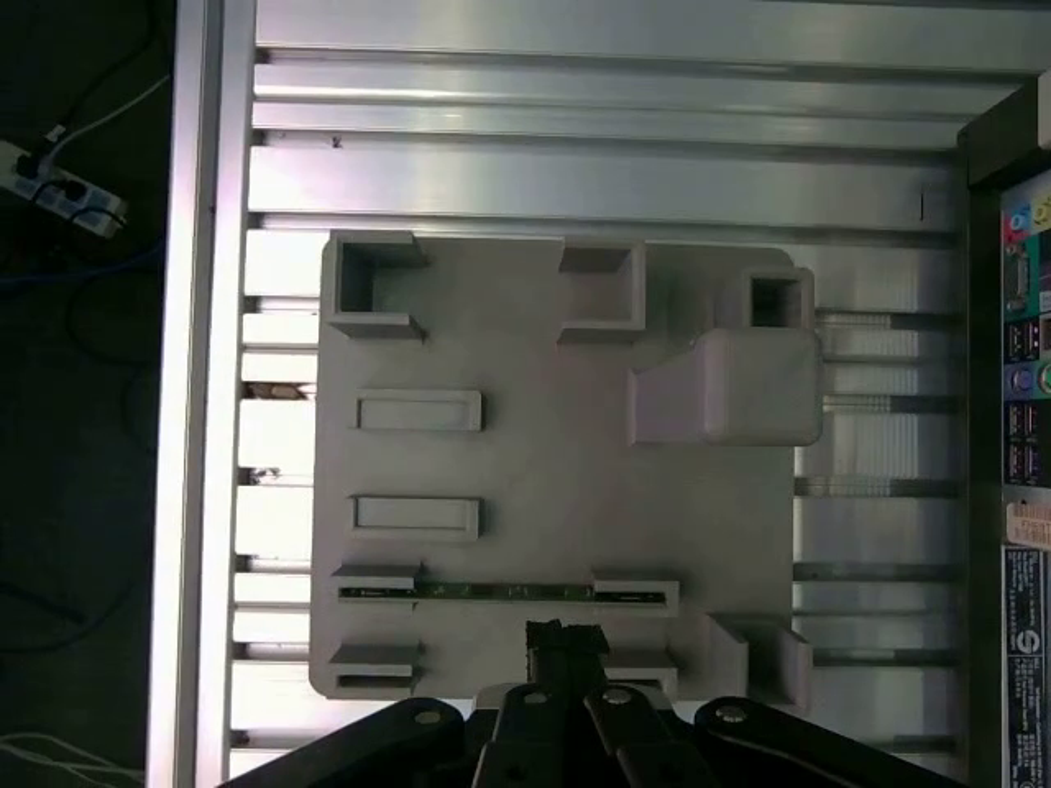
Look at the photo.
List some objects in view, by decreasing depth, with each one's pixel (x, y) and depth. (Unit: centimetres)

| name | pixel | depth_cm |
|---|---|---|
| white power strip | [100, 222] | 111.2 |
| gray plastic fixture tray | [478, 475] | 29.2 |
| green RAM module | [424, 590] | 28.0 |

